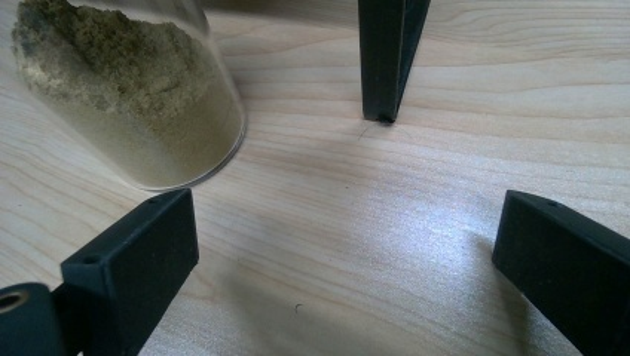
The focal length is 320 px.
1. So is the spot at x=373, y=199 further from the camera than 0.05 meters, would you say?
yes
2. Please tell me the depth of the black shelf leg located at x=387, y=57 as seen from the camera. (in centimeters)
8.8 centimeters
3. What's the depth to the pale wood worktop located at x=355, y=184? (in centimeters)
10.3 centimeters
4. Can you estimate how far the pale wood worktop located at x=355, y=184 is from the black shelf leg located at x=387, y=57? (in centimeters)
3.9 centimeters
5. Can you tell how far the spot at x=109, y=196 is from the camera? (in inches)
4.6 inches
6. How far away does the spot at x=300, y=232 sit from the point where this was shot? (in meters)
0.098 meters
